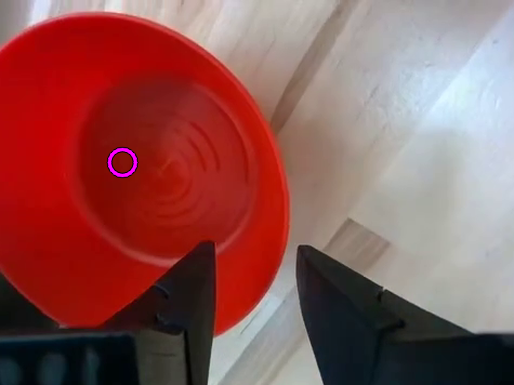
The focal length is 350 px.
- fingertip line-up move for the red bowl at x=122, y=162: left by 5.7 centimeters, up by 1.7 centimeters
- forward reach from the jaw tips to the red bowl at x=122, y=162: 5.6 centimeters
